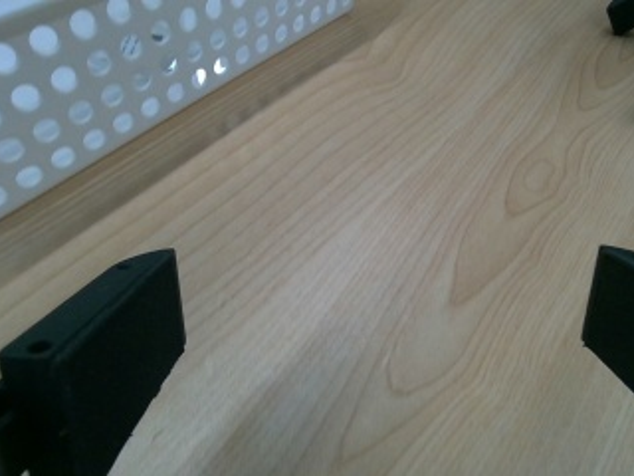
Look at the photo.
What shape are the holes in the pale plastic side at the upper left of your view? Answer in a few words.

Round, like circles

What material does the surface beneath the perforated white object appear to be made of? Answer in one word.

Wood

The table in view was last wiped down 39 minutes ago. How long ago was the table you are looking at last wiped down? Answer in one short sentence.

It was last wiped down 39 minutes ago.

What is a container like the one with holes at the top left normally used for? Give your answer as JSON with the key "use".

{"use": "storing or carrying items"}

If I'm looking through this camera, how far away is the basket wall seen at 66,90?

15.9 cm.

